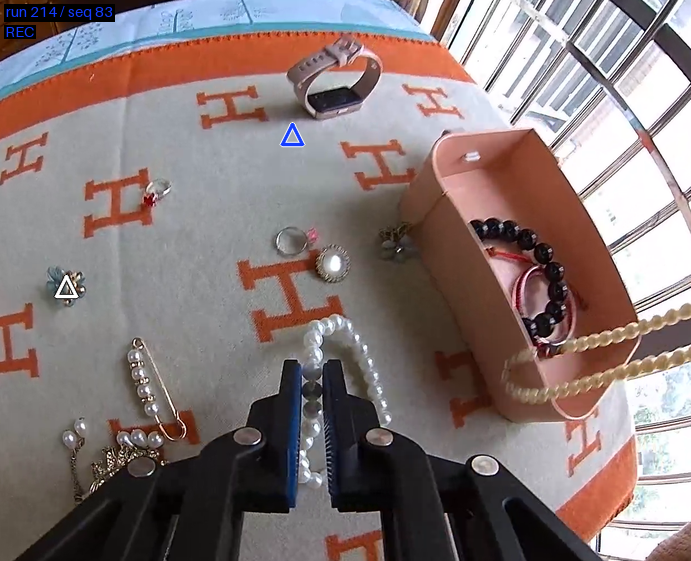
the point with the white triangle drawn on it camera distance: 133 millimetres
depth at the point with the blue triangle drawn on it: 215 millimetres
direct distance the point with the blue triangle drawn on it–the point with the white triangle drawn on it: 170 millimetres
